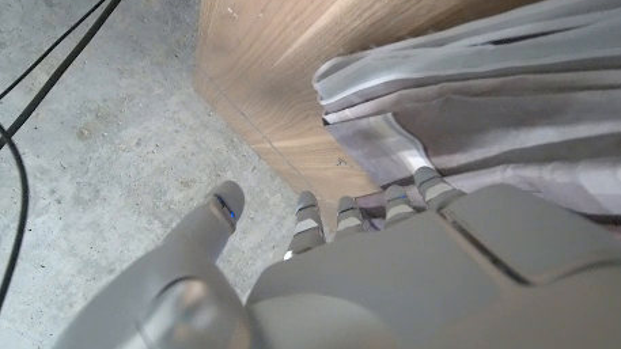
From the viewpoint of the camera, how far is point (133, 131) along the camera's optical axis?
800mm

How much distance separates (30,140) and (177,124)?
0.344 metres

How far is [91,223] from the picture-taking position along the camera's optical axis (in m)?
0.782

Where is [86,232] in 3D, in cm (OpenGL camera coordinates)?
(-59.2, -14.1, -78.0)

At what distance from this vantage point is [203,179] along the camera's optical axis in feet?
2.880

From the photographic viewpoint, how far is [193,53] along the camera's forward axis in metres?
0.843

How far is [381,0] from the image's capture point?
173 mm

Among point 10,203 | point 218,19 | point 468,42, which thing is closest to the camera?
point 468,42

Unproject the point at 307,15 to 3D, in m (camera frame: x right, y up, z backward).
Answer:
(-0.003, 0.113, -0.229)

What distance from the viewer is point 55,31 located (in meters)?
0.724

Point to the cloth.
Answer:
(521,68)

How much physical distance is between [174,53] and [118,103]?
7.71 inches

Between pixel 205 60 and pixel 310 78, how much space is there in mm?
300

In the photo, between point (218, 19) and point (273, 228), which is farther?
point (273, 228)

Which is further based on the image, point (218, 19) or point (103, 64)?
point (103, 64)

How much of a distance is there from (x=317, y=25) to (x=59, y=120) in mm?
822

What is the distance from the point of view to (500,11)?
0.445 feet

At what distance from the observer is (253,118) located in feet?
2.001
